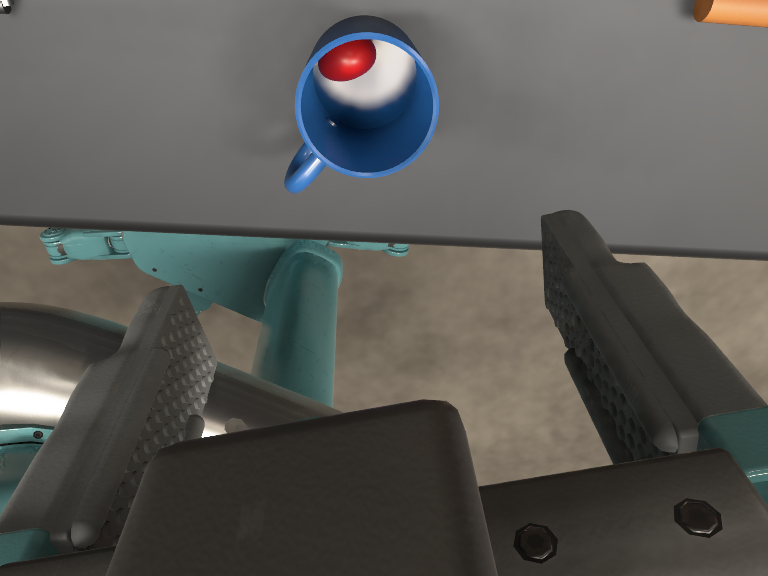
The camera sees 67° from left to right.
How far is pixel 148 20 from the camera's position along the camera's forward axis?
0.341 m

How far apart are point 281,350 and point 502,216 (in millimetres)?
479

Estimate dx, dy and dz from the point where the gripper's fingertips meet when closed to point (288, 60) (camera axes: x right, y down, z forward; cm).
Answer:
(-5.5, -14.1, 19.8)

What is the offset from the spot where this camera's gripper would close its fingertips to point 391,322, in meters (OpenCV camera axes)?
(0.024, 0.089, 1.359)

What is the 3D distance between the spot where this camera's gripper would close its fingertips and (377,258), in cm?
125.5

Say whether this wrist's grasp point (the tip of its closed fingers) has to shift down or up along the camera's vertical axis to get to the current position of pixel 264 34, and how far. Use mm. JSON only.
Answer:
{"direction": "up", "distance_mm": 154}

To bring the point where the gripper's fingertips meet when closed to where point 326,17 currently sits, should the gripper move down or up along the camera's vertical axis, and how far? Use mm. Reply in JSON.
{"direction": "up", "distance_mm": 162}

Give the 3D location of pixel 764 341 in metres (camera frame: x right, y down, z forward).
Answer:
(1.059, 0.149, 1.609)

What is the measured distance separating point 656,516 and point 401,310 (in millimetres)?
1434

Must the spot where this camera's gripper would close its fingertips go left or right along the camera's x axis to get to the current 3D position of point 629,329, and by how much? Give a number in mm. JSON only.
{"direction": "right", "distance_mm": 49}

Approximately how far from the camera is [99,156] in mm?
383

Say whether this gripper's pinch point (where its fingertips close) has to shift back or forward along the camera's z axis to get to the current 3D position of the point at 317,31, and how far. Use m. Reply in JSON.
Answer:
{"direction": "forward", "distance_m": 0.190}

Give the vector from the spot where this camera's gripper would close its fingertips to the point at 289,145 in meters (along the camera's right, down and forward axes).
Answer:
(-0.059, -0.096, 0.227)

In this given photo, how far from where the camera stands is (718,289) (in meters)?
1.507

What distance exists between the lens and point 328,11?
342 millimetres

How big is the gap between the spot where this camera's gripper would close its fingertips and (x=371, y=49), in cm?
21.8

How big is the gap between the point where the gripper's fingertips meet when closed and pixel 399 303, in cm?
132.9

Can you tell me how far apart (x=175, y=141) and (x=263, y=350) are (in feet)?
1.751

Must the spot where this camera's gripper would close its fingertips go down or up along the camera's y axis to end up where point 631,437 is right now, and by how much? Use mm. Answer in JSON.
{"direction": "down", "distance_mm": 26}

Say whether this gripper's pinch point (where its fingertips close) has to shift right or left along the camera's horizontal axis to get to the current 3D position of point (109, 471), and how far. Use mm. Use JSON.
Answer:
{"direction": "left", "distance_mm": 44}
